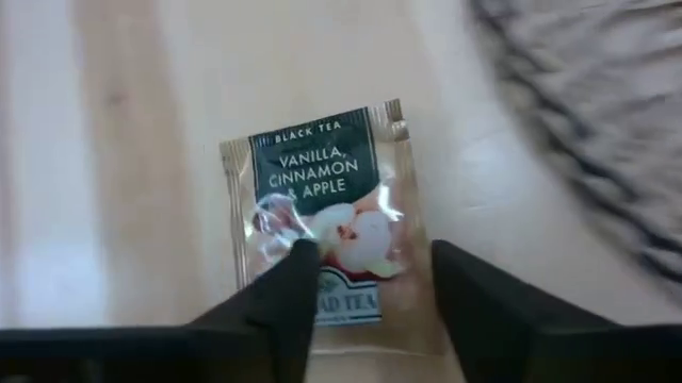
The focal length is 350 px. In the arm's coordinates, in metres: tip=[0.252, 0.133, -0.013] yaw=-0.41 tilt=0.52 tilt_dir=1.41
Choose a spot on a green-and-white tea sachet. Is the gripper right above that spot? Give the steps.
Green-and-white tea sachet: at (325, 217)
Spot straight below the gripper: (375, 252)
Gap right in the image: about -0.014 m
Gap up in the image: about 0.010 m
Image right, in the arm's axes = (cos(yaw), sin(yaw)) = (cos(-0.41), sin(-0.41)) = (0.917, -0.399)
Image up, in the arm's axes = (-sin(yaw), cos(yaw)) = (0.399, 0.917)
Move = gap right * image right + gap up * image up = -0.014 * (0.917, -0.399) + 0.010 * (0.399, 0.917) = (-0.009, 0.015) m
Target = tip + move = (0.252, 0.133) + (-0.009, 0.015) = (0.243, 0.148) m
Distance to move = sqrt((-0.009)^2 + 0.015^2) = 0.017 m
Lined up (within 0.02 m)? 0.017 < 0.02, so yes
